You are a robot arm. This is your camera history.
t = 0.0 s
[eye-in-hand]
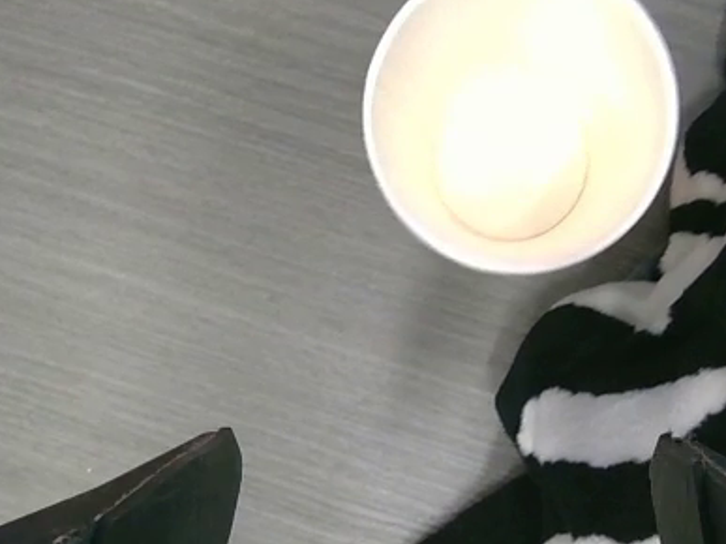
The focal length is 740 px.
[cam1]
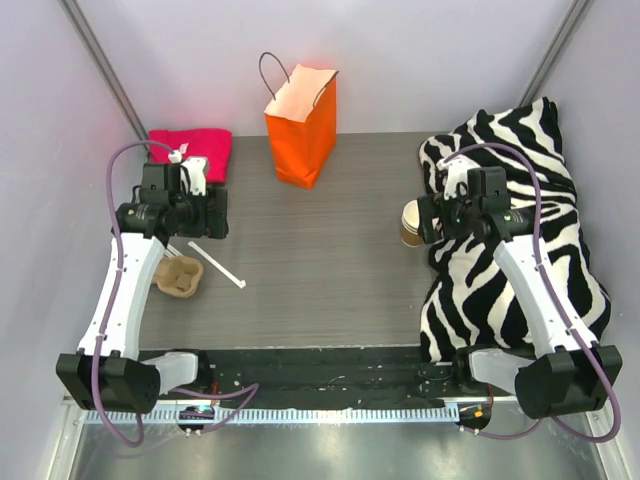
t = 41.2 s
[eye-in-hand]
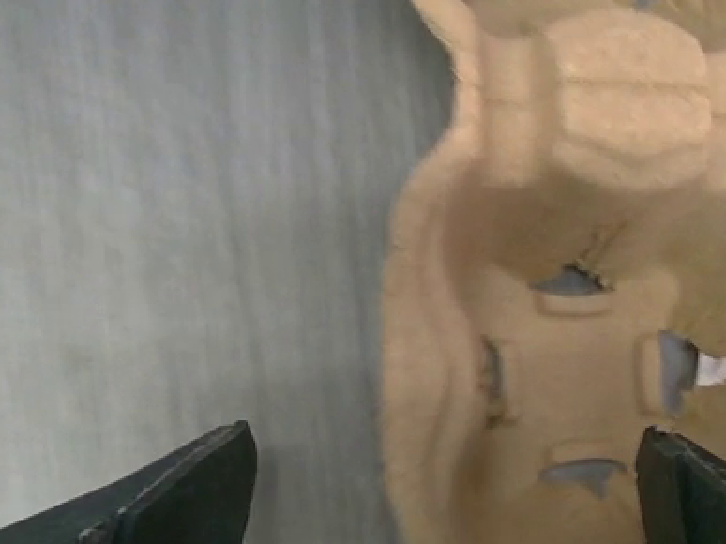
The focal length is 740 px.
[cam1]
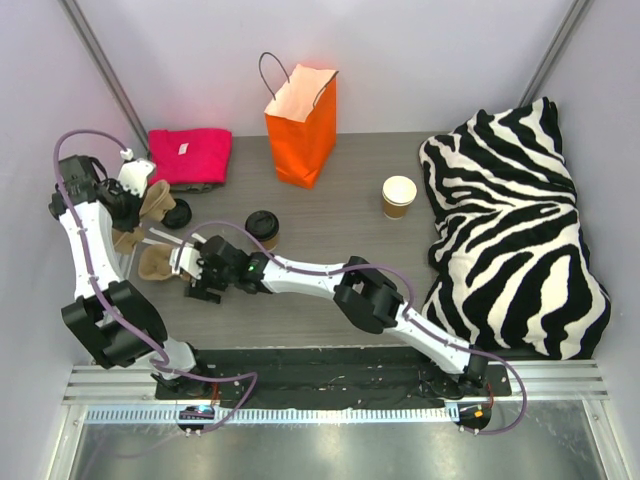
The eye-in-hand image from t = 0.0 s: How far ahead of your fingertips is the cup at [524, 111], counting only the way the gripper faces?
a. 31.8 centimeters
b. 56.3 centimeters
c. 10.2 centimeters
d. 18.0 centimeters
d. 18.0 centimeters
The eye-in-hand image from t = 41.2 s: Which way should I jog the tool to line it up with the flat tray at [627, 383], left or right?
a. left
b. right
b. right
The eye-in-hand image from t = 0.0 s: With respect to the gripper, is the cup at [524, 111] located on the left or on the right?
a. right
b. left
a. right
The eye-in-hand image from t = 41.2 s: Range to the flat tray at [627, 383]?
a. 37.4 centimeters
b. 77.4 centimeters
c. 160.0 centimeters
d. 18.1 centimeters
d. 18.1 centimeters
